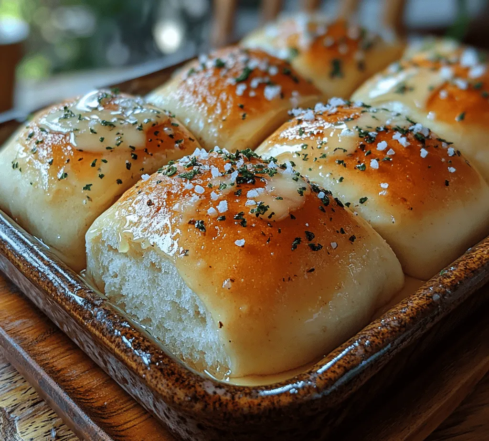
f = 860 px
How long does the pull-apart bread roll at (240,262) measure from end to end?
8.5 cm
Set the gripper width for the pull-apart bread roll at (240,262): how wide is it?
5.9 cm
